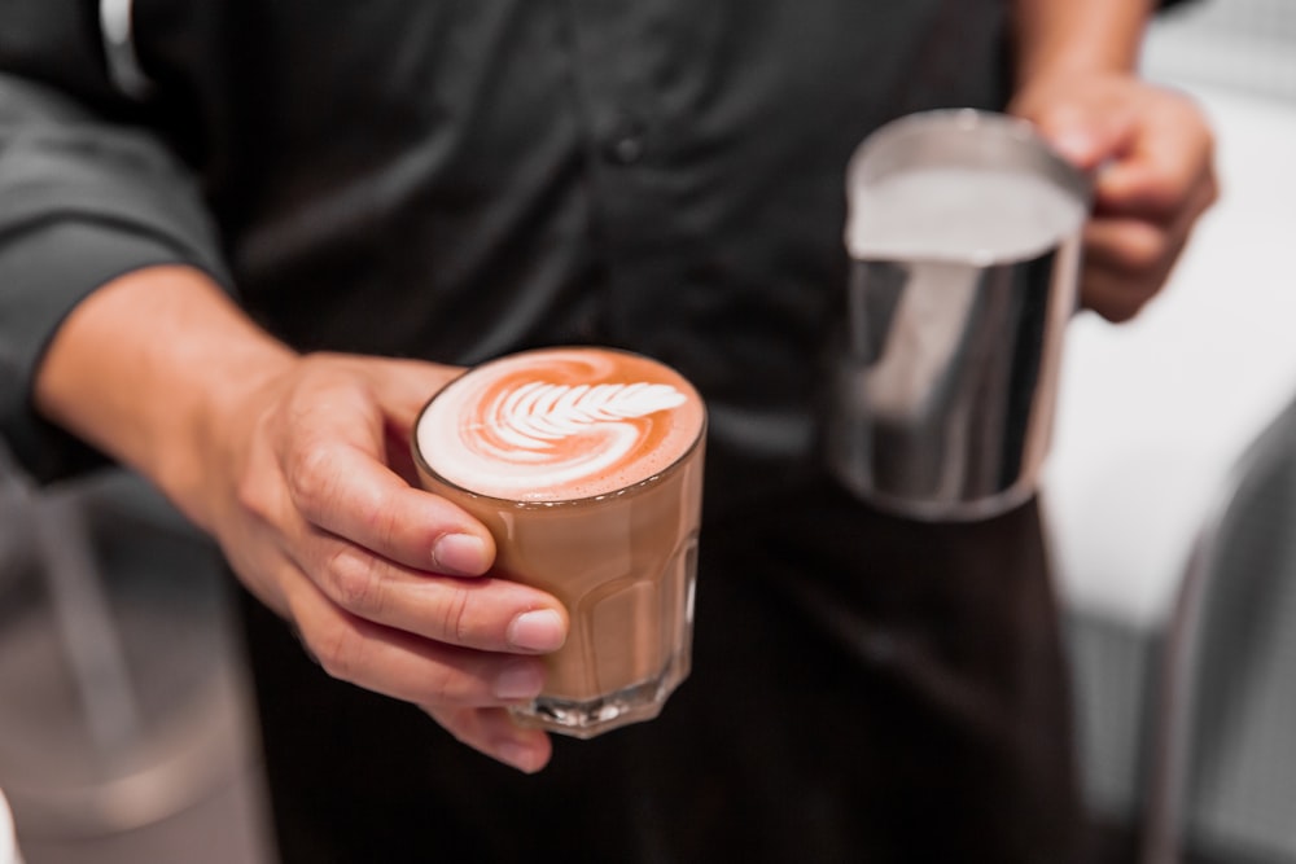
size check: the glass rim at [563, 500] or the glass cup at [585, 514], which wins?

The glass cup

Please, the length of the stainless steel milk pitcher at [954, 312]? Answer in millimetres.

138mm

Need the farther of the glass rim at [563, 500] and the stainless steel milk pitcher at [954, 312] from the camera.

The stainless steel milk pitcher

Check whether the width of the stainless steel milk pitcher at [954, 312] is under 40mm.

Nope

